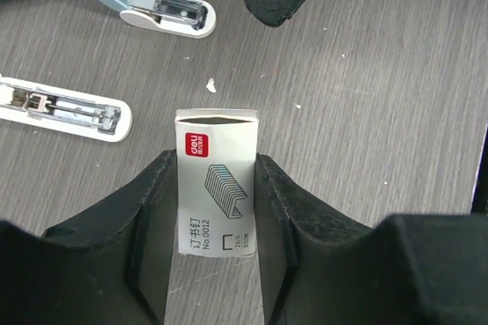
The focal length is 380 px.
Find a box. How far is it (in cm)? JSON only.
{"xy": [217, 131], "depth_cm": 13.0}
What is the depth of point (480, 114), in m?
0.262
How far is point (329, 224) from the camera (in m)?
0.077
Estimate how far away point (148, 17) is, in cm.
26.2
